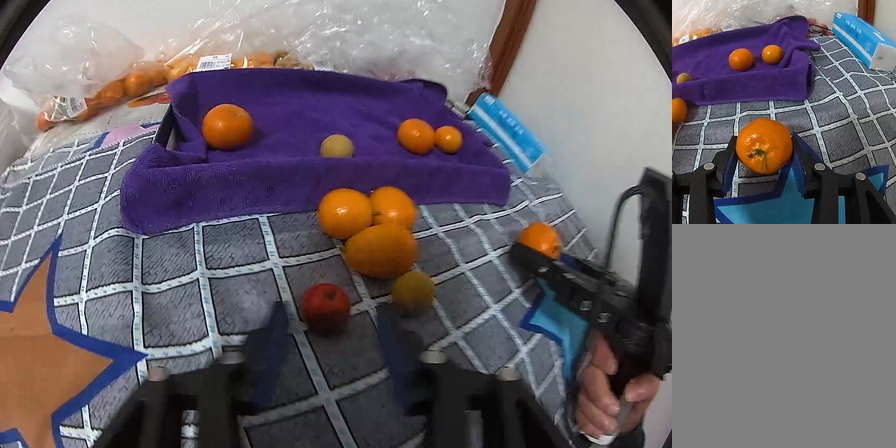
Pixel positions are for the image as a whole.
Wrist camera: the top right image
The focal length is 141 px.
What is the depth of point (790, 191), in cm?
9.7
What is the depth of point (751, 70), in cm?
21.8
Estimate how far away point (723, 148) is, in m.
0.135
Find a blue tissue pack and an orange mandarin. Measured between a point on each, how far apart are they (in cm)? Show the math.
Blue tissue pack: pixel (866, 43), depth ≈ 17.6 cm
Orange mandarin: pixel (764, 145), depth ≈ 8.8 cm
Offset across the image ≈ 21.6 cm
Depth offset = 17.6 − 8.8 = 8.8 cm
Total distance = √(offset across the image² + depth offset²) = √(21.6² + 8.8²) = 23.3 cm
